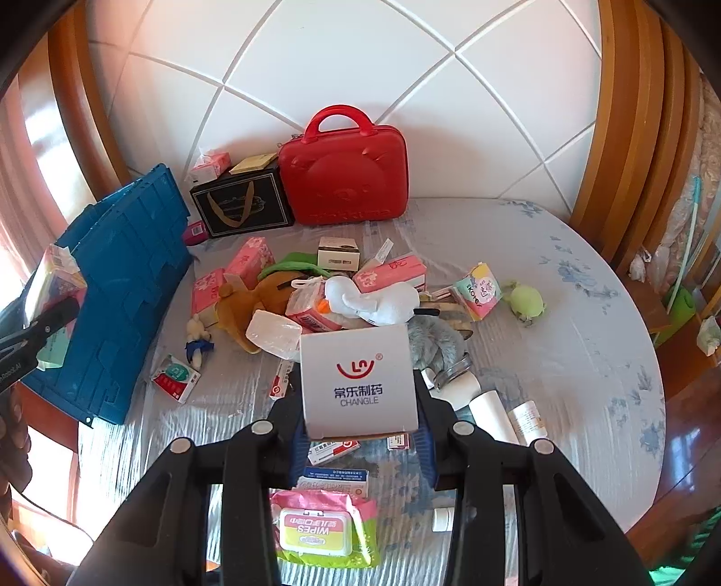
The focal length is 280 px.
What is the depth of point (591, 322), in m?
0.429
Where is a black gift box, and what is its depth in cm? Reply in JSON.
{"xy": [244, 202], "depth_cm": 67.0}
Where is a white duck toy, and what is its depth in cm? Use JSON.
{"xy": [389, 306], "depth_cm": 34.5}
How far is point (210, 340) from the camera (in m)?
0.512
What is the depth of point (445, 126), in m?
0.607
